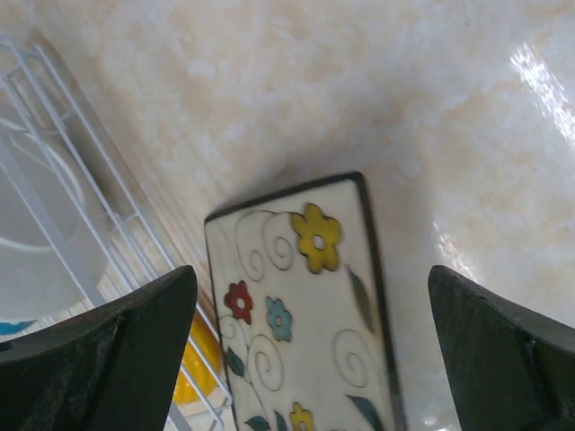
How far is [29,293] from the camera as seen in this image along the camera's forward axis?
285 millimetres

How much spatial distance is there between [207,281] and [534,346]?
13.84 inches

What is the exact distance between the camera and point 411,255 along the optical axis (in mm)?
306

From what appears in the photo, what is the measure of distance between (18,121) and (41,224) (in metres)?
0.092

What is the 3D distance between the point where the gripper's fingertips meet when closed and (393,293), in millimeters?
195

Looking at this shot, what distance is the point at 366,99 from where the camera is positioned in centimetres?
28.4

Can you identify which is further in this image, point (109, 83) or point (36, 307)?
point (109, 83)

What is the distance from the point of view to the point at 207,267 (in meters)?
0.391

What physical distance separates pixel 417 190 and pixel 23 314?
291 mm

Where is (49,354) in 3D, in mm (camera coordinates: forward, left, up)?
(72, 42, -25)

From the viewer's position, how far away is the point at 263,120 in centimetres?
32.3

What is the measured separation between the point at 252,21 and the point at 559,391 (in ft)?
1.007

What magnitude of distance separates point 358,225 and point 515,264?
0.484 ft

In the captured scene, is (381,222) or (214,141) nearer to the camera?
(381,222)

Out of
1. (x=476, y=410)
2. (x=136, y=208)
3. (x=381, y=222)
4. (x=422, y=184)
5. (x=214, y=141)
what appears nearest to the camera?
(x=476, y=410)

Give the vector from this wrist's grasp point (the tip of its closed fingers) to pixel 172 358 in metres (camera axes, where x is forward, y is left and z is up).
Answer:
(-0.023, 0.046, -0.024)

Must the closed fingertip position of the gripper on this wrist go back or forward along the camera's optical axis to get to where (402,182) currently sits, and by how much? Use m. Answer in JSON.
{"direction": "forward", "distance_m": 0.143}

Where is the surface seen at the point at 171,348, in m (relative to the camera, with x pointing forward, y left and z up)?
(0.125, 0.036, -0.042)

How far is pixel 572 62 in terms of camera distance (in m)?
0.226

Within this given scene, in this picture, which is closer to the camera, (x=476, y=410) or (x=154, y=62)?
(x=476, y=410)

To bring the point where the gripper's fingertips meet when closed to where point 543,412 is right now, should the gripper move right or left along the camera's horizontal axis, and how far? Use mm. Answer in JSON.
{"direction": "right", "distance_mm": 39}

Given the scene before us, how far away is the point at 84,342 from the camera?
0.081 m

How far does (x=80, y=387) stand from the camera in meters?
0.079

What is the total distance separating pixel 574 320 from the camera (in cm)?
26.9

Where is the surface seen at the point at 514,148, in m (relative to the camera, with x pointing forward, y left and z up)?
(0.253, -0.156, 0.046)

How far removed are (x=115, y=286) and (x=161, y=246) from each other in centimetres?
8.5

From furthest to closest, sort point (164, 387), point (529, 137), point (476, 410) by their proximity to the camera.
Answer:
point (529, 137)
point (164, 387)
point (476, 410)
